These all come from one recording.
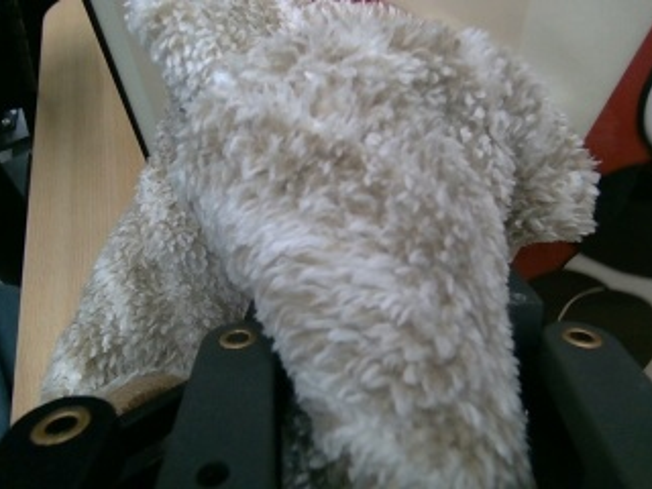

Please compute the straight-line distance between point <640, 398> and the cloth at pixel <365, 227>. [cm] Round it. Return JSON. {"answer_cm": 5}
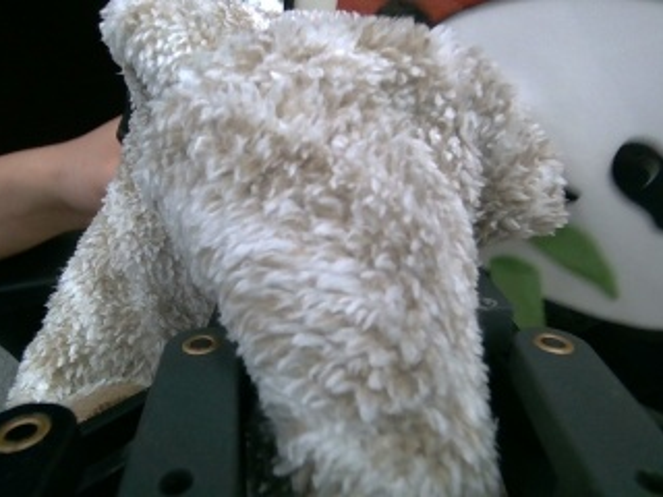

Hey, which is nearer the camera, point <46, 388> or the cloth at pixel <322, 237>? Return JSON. {"answer": "cloth at pixel <322, 237>"}
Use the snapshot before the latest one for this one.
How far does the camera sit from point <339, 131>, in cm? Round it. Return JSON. {"answer_cm": 8}
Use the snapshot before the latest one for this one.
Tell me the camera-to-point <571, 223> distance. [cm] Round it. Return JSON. {"answer_cm": 9}
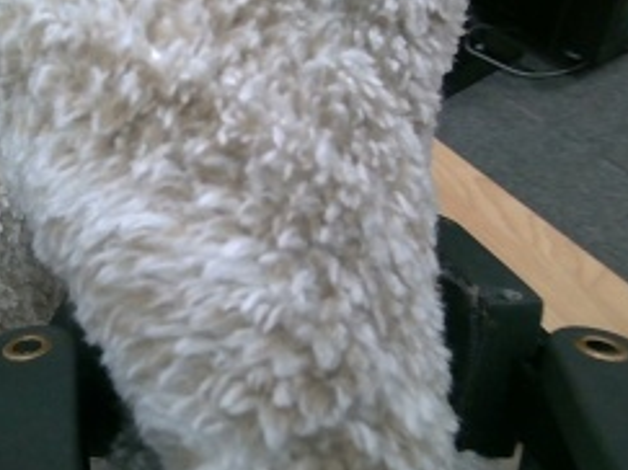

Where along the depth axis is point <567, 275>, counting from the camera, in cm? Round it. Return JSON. {"answer_cm": 45}
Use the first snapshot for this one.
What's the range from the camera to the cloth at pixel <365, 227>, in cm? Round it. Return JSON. {"answer_cm": 7}
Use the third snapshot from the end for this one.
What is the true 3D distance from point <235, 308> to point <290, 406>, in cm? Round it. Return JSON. {"answer_cm": 4}
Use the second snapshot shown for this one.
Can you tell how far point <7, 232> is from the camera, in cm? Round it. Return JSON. {"answer_cm": 28}
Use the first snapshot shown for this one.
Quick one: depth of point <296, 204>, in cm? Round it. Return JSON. {"answer_cm": 8}
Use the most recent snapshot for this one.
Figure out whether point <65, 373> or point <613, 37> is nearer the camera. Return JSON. {"answer": "point <65, 373>"}
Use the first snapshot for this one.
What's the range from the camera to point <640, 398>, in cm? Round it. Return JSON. {"answer_cm": 6}
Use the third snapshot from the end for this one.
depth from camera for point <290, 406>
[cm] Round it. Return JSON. {"answer_cm": 7}
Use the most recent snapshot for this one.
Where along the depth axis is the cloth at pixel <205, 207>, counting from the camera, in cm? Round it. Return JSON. {"answer_cm": 7}
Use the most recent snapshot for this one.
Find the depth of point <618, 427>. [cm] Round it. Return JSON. {"answer_cm": 6}
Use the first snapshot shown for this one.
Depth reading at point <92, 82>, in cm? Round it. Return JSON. {"answer_cm": 32}
